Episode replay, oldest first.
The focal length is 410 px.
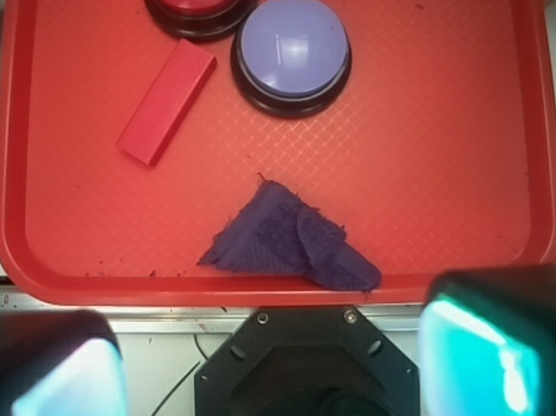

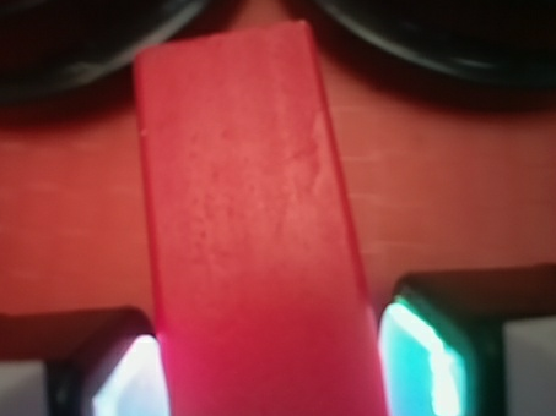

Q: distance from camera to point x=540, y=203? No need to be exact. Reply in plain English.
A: Approximately 8 centimetres.
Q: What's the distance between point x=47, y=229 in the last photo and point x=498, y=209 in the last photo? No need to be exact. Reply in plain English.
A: Around 9 centimetres, point to point.
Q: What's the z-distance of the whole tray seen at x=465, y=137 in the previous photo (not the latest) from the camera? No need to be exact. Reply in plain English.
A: 31 centimetres, roughly.
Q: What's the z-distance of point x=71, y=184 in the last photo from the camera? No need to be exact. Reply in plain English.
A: I'd estimate 8 centimetres.
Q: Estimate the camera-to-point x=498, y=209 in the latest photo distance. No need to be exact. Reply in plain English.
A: I'd say 8 centimetres.
